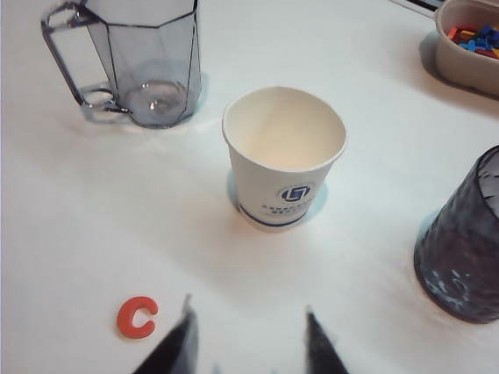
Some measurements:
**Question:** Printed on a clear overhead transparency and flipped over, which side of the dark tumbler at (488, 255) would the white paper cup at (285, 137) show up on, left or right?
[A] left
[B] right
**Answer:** [B]

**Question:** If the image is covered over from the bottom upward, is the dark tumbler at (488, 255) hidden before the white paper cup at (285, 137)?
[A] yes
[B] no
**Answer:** [A]

